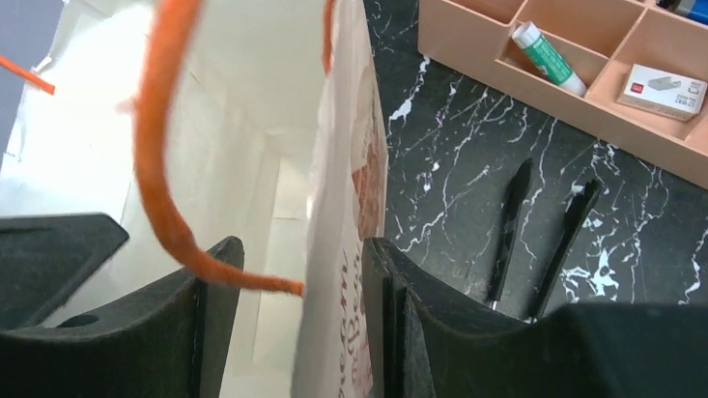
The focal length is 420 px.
Is the paper bag located at 276,154 positioned to the left or right of the gripper in this frame? Left
Am I to the right of the small white box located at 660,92, meaning I should slide left? Return a boolean. False
Along the approach axis, how far is the paper bag located at 276,154 ahead of the jaws? ~20.0 cm
